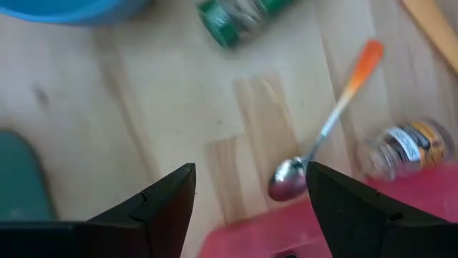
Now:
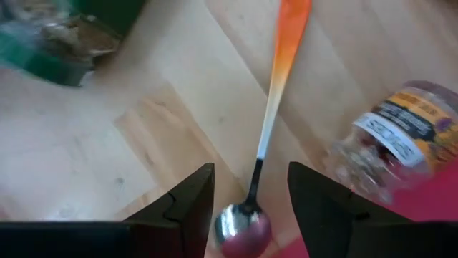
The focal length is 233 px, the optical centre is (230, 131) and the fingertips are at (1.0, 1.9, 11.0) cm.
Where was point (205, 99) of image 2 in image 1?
[296, 88]
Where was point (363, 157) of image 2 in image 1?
[387, 149]
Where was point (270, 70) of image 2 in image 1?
[343, 83]
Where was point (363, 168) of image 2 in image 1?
[385, 155]
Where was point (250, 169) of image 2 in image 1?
[309, 141]
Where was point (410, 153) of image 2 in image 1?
[414, 153]
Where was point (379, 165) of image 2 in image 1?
[394, 156]
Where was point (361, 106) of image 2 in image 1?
[388, 121]
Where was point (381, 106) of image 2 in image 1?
[405, 125]
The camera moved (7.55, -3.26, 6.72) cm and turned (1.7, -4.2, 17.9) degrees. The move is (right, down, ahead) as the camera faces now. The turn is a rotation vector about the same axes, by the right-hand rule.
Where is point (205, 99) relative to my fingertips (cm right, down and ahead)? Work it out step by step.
In image 1: (296, 88)
Lens distortion: small
With the camera's turn undone = (296, 88) rotated by (-1.7, 4.2, -17.9) degrees = (298, 73)
Parallax in x = 298 - 205 = 93 px
Pixels from centre = 298 - 230 = 68 px
Depth = (focal length * move right - pixels from centre * move ahead) / parallax = (233 * 7.55 - 68 * 6.72) / 93 = (1759.15 - 456.96) / 93 = 1302.19 / 93 = 14.0 cm
Right of the camera = (x - centre x) * depth / focal length = (205 - 230) * 14.0 / 233 = -1.5 cm
Down from the camera = (y - centre y) * depth / focal length = (99 - 131) * 14.0 / 233 = -1.9 cm
Offset = (right, down, depth) - fingertips = (-1.5, -1.9, 14.0) - (1.0, 1.9, 11.0) = (-2.5, -3.8, 3.0) cm
Between the fingers? no
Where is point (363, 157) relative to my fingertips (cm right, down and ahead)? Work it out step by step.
In image 1: (387, 149)
Lens distortion: small
With the camera's turn undone = (387, 149) rotated by (-1.7, 4.2, -17.9) degrees = (412, 102)
Parallax in y = 102 - 157 = -55 px
Pixels from centre = 102 - 131 = -29 px
Depth = (focal length * move down - pixels from centre * move ahead) / parallax = (233 * (-3.26) - (-29) * 6.72) / (-55) = (-759.58 - (-194.88)) / (-55) = -564.7 / (-55) = 10.3 cm
Right of the camera = (x - centre x) * depth / focal length = (363 - 230) * 10.3 / 233 = 5.9 cm
Down from the camera = (y - centre y) * depth / focal length = (157 - 131) * 10.3 / 233 = 1.1 cm
Offset = (right, down, depth) - fingertips = (5.9, 1.1, 10.3) - (1.0, 1.9, 11.0) = (4.9, -0.8, -0.7) cm
Between the fingers? maybe
